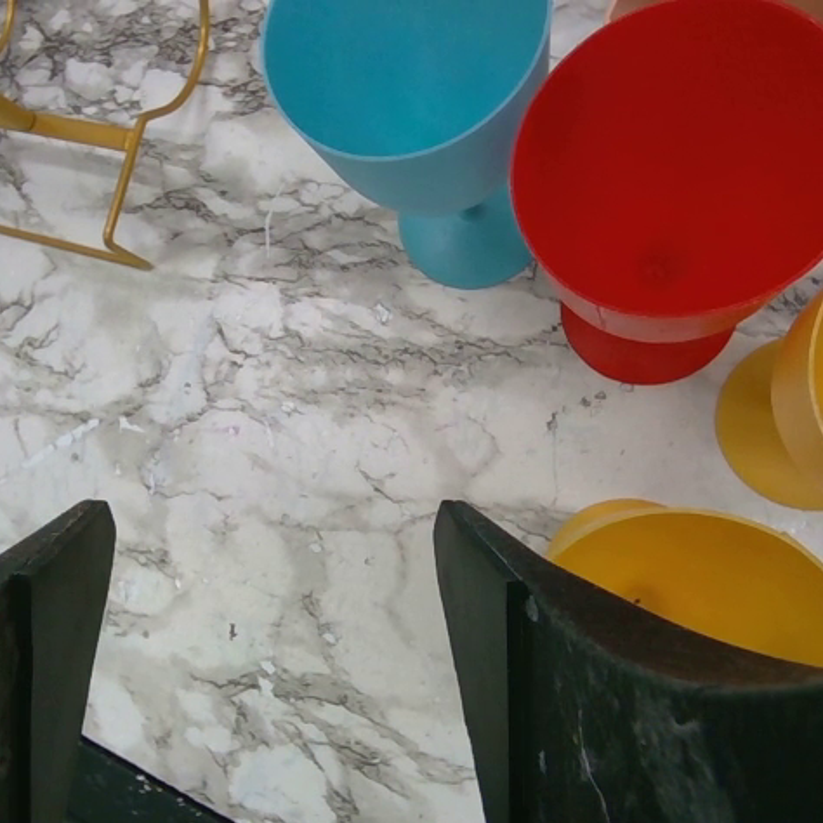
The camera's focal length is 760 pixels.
Operator: In the photo, is the red cup located at (700, 134) further right or further left than the blue cup located at (403, 77)?
A) left
B) right
Robot: B) right
Operator: If the gripper travels 10 cm the way it's pointing, do its fingertips pass the point level with the blue cup located at (403, 77)?
A) Yes
B) No
Robot: B) No
